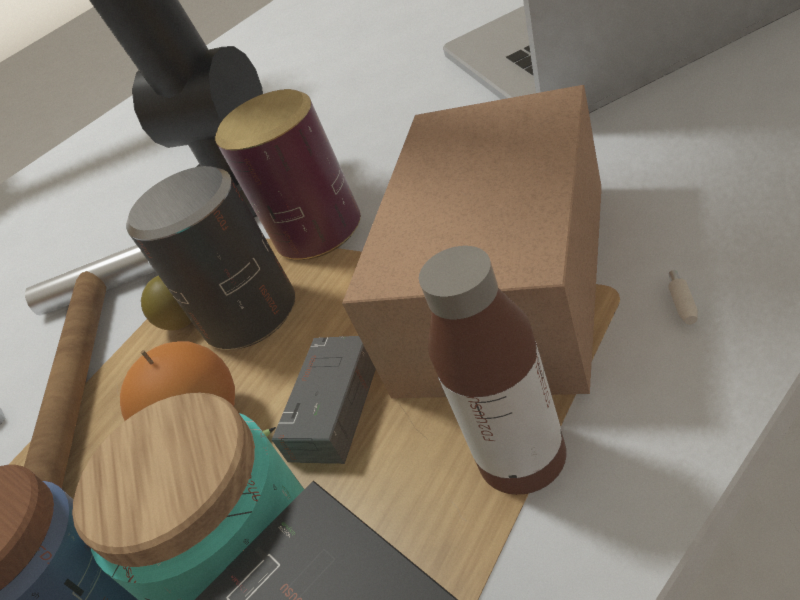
How much distance separates the camera from the hammer at pixel (73, 351), in m? Answer: 0.538m.
The box at pixel (500, 206) is how far from the camera, in m? Answer: 0.399m.
Can you tell how far the bottle at pixel (491, 372) is from the camera, in m? Answer: 0.302m.
Measure how far the hammer at pixel (73, 351) and the box at pixel (500, 206) are from each other. Give it in m. Answer: 0.338m.
